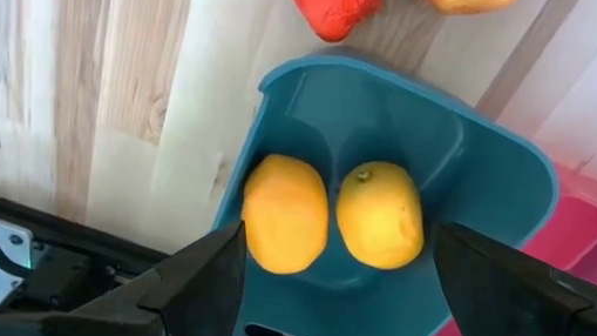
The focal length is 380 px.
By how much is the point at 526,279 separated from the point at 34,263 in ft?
1.098

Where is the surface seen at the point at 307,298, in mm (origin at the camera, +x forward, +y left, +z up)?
(298, -8, -103)

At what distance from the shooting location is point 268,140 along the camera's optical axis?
24.5 centimetres

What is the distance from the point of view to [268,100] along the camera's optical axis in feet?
0.587

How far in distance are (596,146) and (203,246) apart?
0.263 meters

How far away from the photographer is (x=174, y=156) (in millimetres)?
271

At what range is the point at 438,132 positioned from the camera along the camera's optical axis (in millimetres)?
241

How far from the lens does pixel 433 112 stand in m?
0.235

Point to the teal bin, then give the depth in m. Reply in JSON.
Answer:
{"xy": [442, 147], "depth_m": 0.246}

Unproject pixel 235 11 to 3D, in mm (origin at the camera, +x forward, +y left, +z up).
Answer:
(217, 36, 89)

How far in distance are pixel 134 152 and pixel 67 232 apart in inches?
3.70

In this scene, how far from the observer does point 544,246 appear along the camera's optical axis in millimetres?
278

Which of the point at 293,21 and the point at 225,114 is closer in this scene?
the point at 293,21

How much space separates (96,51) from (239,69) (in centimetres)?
8.9

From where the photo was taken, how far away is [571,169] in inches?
9.70

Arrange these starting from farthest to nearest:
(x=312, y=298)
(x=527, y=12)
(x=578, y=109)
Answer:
(x=312, y=298)
(x=578, y=109)
(x=527, y=12)

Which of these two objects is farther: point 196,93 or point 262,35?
point 196,93

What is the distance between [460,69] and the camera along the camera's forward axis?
22.2cm
